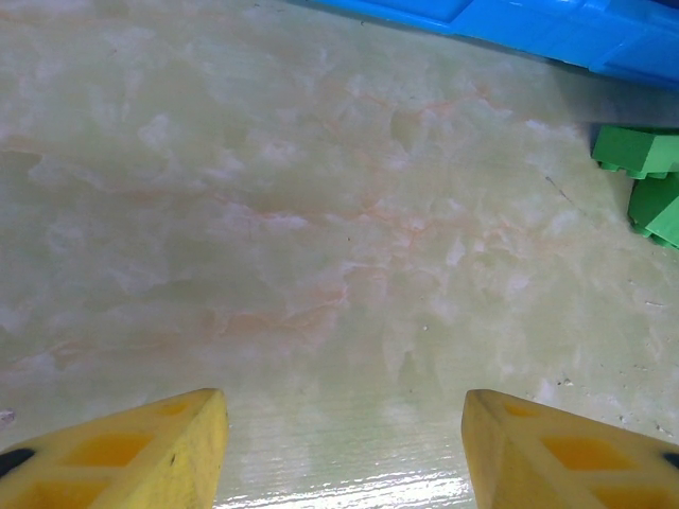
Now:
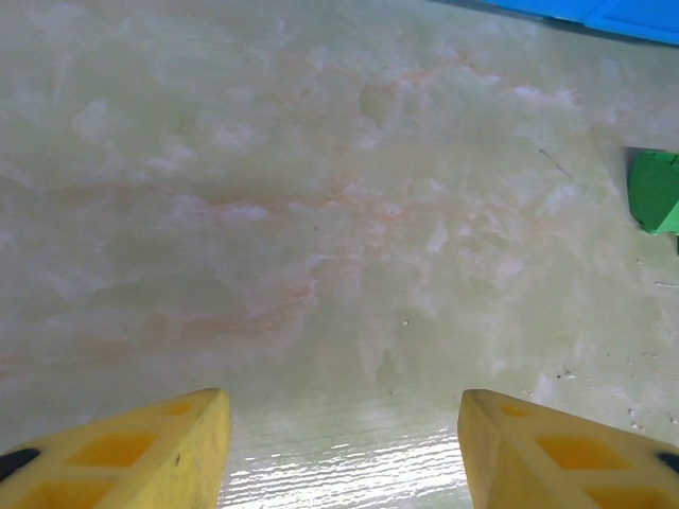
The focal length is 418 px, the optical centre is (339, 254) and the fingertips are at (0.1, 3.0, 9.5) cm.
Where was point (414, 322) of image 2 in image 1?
[433, 328]
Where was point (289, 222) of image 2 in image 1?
[325, 231]
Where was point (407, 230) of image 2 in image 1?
[429, 244]
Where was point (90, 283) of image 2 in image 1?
[148, 279]
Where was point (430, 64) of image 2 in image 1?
[452, 96]
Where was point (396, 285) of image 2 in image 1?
[418, 293]
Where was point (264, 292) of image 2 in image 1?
[302, 294]
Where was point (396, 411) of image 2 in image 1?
[415, 409]
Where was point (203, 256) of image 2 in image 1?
[249, 258]
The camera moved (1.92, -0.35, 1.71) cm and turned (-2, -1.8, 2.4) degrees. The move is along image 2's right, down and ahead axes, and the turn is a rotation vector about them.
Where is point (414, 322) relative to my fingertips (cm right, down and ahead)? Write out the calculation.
In image 1: (433, 328)
Lens distortion: small
Corrected for the turn = (433, 328) rotated by (2, 1.8, -2.4) degrees = (449, 309)
Parallax in x = 449 - 414 = 35 px
Pixels from centre = 449 - 339 = 110 px
Depth = (focal length × move right - pixels from centre × move ahead) / parallax = (418 × 1.92 - 110 × 1.71) / 35 = (802.56 - 188.1) / 35 = 614.46 / 35 = 17.6 cm
Right of the camera = (x - centre x) × depth / focal length = (414 - 339) × 17.6 / 418 = 3.2 cm
Down from the camera = (y - centre y) × depth / focal length = (322 - 254) × 17.6 / 418 = 2.9 cm
Offset = (right, down, depth) - fingertips = (3.2, 2.9, 17.6) - (0.1, 3.0, 9.5) = (3.1, -0.1, 8.1) cm
Between the fingers? no
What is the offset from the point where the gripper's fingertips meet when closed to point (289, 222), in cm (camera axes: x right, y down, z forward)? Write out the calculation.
In image 1: (325, 231)
Lens distortion: small
Corrected for the turn = (325, 231) rotated by (2, 1.8, -2.4) degrees = (337, 217)
Parallax in x = 337 - 289 = 48 px
Pixels from centre = 337 - 339 = -2 px
Depth = (focal length × move right - pixels from centre × move ahead) / parallax = (418 × 1.92 - (-2) × 1.71) / 48 = (802.56 - (-3.42)) / 48 = 805.98 / 48 = 16.8 cm
Right of the camera = (x - centre x) × depth / focal length = (289 - 339) × 16.8 / 418 = -2.0 cm
Down from the camera = (y - centre y) × depth / focal length = (222 - 254) × 16.8 / 418 = -1.3 cm
Offset = (right, down, depth) - fingertips = (-2.0, -1.3, 16.8) - (0.1, 3.0, 9.5) = (-2.1, -4.3, 7.3) cm
Between the fingers? no
